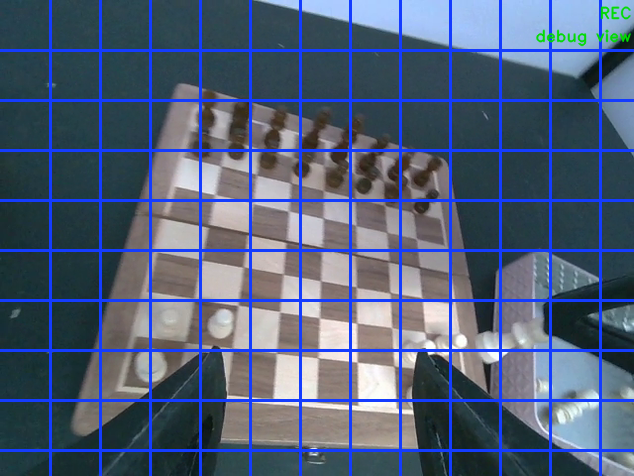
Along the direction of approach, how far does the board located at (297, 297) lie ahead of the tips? 17.3 centimetres
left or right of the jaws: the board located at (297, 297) left
